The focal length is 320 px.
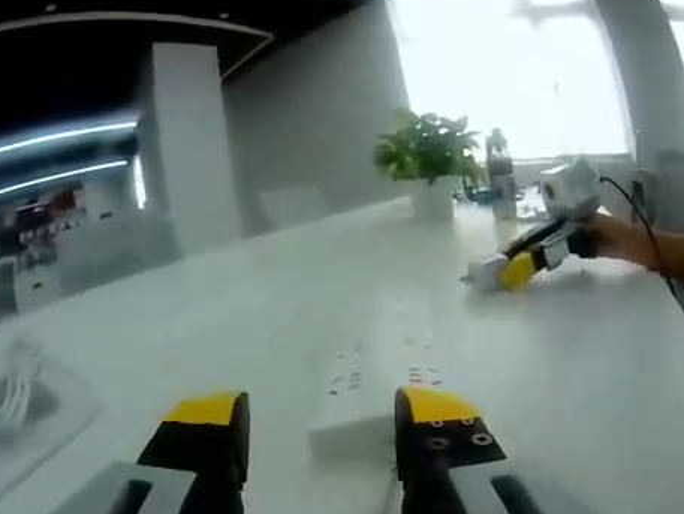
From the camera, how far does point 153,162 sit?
7.266ft

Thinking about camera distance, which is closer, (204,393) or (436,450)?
(436,450)

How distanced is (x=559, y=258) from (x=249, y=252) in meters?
0.752

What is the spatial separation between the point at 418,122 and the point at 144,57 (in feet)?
8.476

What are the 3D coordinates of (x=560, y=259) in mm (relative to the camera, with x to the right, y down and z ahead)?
(268, 5, 320)

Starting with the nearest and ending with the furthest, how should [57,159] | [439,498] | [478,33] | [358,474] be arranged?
[439,498]
[358,474]
[478,33]
[57,159]

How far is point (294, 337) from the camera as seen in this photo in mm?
331

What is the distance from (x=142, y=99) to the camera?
212.2cm

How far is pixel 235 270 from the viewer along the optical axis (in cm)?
67.6

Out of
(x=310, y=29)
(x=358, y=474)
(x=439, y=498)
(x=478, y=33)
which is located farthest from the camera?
(x=310, y=29)

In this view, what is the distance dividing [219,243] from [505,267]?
2.530 meters

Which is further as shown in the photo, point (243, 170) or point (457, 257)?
point (243, 170)

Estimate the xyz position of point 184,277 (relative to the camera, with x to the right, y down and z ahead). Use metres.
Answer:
(-0.360, 0.050, 0.666)

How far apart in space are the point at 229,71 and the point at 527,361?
12.280ft

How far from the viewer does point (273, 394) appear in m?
0.233

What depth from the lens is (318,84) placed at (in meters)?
2.517

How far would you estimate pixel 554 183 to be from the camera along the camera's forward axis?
327 millimetres

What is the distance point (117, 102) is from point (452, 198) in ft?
12.351

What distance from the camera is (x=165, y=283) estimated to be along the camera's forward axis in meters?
0.637

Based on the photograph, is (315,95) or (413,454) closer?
(413,454)

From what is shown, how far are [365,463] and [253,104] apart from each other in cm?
342.2

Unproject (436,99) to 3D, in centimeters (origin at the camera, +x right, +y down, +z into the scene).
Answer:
(73.2, -116.6, 210.2)

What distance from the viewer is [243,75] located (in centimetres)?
293.7
